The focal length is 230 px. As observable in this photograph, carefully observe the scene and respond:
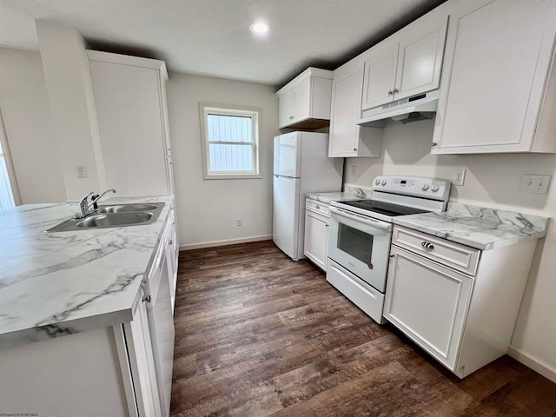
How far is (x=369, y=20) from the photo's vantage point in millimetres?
1835

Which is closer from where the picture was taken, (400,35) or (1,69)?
(400,35)

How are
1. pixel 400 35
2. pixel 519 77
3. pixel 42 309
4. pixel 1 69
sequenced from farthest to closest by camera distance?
pixel 1 69 → pixel 400 35 → pixel 519 77 → pixel 42 309

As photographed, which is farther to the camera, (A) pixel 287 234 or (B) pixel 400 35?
(A) pixel 287 234

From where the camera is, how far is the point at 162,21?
6.15ft

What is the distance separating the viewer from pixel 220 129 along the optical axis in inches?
132

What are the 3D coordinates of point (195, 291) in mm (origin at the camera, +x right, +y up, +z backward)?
(-845, -845, -2312)

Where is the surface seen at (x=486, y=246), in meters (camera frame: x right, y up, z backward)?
(1.07, -0.19, -1.16)

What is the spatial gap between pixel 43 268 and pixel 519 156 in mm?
2502

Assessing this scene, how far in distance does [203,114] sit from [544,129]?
323cm

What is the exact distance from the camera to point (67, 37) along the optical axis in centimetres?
195

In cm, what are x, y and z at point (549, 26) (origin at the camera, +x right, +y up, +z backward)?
(133, 89, -111)

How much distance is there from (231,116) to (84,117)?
5.86 ft

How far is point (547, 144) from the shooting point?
48.3 inches

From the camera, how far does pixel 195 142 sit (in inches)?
125

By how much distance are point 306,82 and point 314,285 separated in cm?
233

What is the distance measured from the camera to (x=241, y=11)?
1764mm

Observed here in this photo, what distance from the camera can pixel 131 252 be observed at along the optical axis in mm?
917

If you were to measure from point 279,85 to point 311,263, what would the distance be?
2.62 metres

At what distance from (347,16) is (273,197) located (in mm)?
2346

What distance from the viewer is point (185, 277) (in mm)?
2580

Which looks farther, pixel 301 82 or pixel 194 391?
pixel 301 82

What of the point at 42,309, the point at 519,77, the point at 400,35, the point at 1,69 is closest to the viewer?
the point at 42,309
